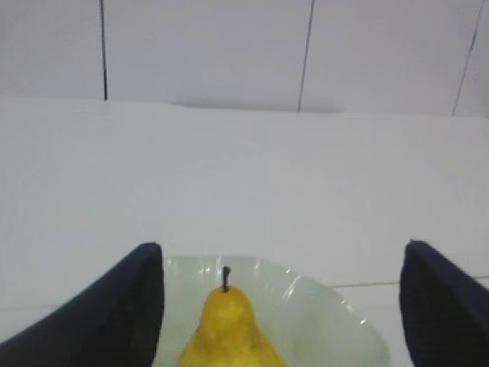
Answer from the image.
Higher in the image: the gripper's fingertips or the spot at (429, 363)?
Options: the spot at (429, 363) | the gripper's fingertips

the gripper's fingertips

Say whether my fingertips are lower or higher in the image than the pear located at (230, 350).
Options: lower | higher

higher

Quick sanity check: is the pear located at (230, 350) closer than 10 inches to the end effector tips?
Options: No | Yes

Yes

